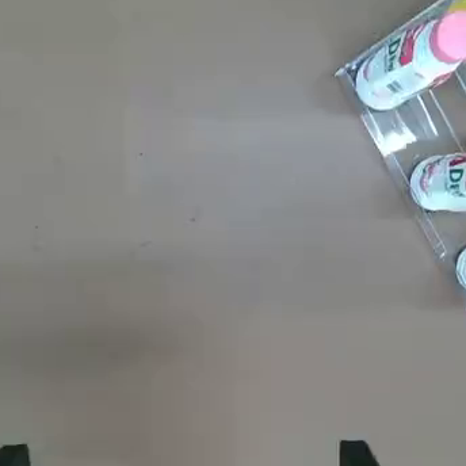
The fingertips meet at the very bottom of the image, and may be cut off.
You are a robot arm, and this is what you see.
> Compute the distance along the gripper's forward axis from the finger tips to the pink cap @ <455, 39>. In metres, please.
0.310
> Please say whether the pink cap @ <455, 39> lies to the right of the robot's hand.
yes
